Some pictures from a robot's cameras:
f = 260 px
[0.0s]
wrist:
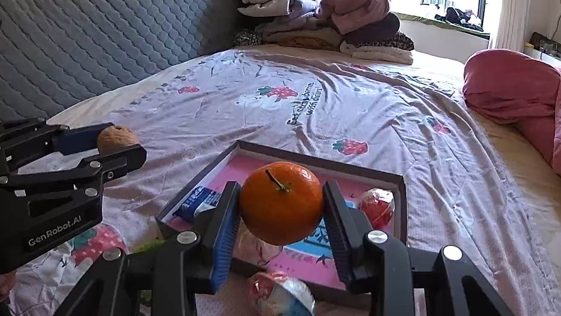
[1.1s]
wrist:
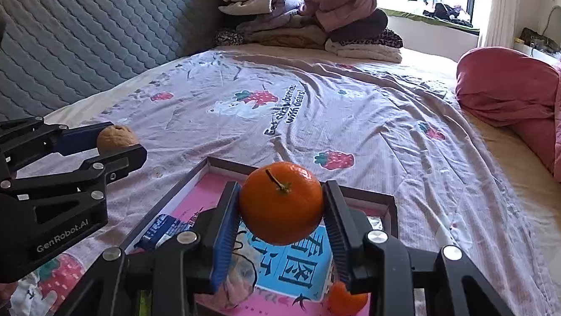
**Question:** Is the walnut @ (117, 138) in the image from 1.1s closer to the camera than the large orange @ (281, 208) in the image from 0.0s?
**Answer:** no

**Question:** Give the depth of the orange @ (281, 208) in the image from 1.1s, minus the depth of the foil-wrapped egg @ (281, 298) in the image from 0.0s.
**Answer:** -8.8 cm

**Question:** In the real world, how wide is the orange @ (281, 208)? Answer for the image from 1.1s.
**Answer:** ~3.7 cm

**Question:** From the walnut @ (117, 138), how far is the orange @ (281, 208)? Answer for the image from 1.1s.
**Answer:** ~13.2 cm

